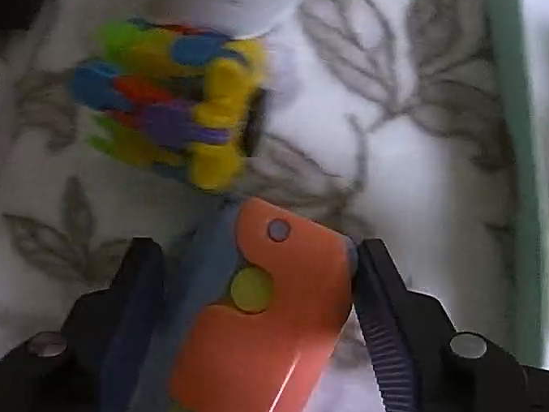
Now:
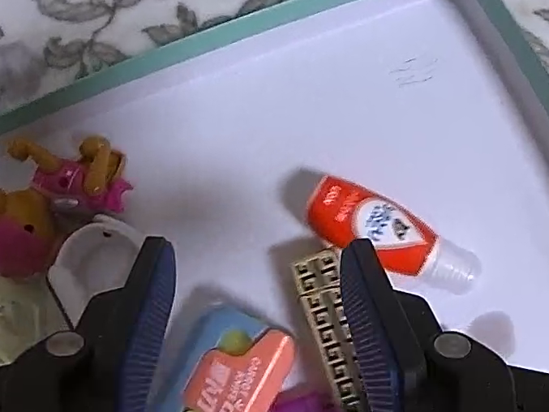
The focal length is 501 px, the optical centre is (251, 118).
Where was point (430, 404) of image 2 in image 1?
on the gripper
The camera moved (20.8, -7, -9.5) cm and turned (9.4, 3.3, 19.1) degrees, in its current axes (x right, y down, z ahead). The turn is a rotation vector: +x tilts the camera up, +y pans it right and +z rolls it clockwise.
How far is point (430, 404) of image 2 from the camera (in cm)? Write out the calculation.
In image 1: it moves with the camera, so can't triangulate
Depth by eye ≈ 6.5 cm
